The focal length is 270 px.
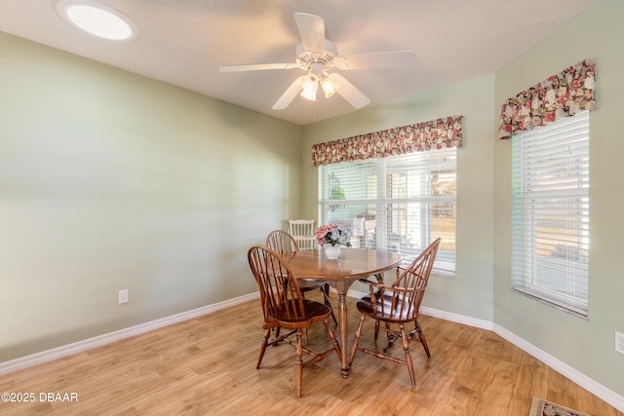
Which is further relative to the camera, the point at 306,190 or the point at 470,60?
the point at 306,190

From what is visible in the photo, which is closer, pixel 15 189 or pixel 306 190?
pixel 15 189

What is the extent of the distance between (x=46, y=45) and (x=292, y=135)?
277 cm

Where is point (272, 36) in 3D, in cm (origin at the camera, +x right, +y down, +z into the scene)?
(-30, -130, 202)

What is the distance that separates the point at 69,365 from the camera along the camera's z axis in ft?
6.72

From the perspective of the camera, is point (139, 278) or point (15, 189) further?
point (139, 278)

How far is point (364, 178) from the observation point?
3719mm

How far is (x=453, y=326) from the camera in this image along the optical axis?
272 centimetres

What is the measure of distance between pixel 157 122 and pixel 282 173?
1.76 m

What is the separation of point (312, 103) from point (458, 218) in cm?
221

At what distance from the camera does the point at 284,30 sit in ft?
6.40

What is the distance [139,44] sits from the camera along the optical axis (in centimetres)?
214

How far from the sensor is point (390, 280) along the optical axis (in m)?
3.33

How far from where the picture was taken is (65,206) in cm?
222

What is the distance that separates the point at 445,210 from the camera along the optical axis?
297cm

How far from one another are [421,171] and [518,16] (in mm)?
1597

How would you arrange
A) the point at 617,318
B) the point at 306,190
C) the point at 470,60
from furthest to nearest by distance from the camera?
the point at 306,190 > the point at 470,60 > the point at 617,318

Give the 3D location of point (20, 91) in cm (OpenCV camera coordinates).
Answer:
(-222, -89, 204)

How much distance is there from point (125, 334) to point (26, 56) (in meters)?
2.43

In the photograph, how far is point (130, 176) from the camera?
2.56 m

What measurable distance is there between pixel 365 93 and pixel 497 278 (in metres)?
2.38

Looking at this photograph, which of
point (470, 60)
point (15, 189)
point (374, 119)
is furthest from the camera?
point (374, 119)

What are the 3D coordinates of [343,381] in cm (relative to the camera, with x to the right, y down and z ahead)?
(22, 121, 185)
